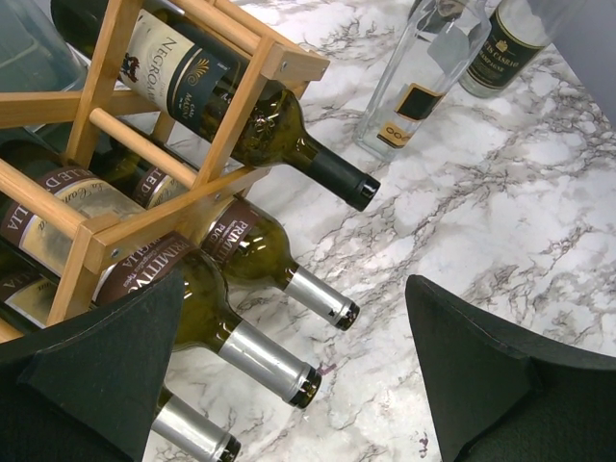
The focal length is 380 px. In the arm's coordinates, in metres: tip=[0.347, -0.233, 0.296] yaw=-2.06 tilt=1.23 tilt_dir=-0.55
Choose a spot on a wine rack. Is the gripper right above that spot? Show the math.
Wine rack: at (103, 240)
Where the gripper would land: (260, 341)
Gap right in the picture: about -0.086 m
Gap up in the picture: about 0.025 m
Picture right, in the arm's axes = (cos(yaw), sin(yaw)) = (cos(-2.06), sin(-2.06)) = (-0.470, -0.883)
Picture up, in the arm's axes = (-sin(yaw), cos(yaw)) = (0.883, -0.470)
Move = gap right * picture right + gap up * picture up = -0.086 * (-0.470, -0.883) + 0.025 * (0.883, -0.470) = (0.062, 0.064) m
Target = tip + move = (0.347, -0.233) + (0.062, 0.064) = (0.409, -0.169) m
Distance to move = sqrt(0.062^2 + 0.064^2) = 0.089 m
Lined up (within 0.02 m)? 0.089 >= 0.02, so no
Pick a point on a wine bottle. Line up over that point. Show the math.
Wine bottle: at (244, 240)
Where the gripper would land: (260, 341)
Gap right in the picture: about -0.022 m
Gap up in the picture: about 0.073 m
Picture right, in the arm's axes = (cos(yaw), sin(yaw)) = (cos(-2.06), sin(-2.06)) = (-0.470, -0.883)
Picture up, in the arm's axes = (-sin(yaw), cos(yaw)) = (0.883, -0.470)
Move = gap right * picture right + gap up * picture up = -0.022 * (-0.470, -0.883) + 0.073 * (0.883, -0.470) = (0.075, -0.015) m
Target = tip + move = (0.347, -0.233) + (0.075, -0.015) = (0.422, -0.248) m
Distance to move = sqrt(0.075^2 + (-0.015)^2) = 0.076 m
Already lined up (within 0.02 m)? 0.076 >= 0.02, so no
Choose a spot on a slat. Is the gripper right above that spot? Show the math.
Slat: at (120, 16)
Where the gripper would land: (260, 341)
Gap right in the picture: about -0.112 m
Gap up in the picture: about 0.189 m
Picture right, in the arm's axes = (cos(yaw), sin(yaw)) = (cos(-2.06), sin(-2.06)) = (-0.470, -0.883)
Picture up, in the arm's axes = (-sin(yaw), cos(yaw)) = (0.883, -0.470)
Move = gap right * picture right + gap up * picture up = -0.112 * (-0.470, -0.883) + 0.189 * (0.883, -0.470) = (0.220, 0.010) m
Target = tip + move = (0.347, -0.233) + (0.220, 0.010) = (0.567, -0.223) m
Distance to move = sqrt(0.220^2 + 0.010^2) = 0.220 m
Lined up (within 0.02 m)? 0.220 >= 0.02, so no
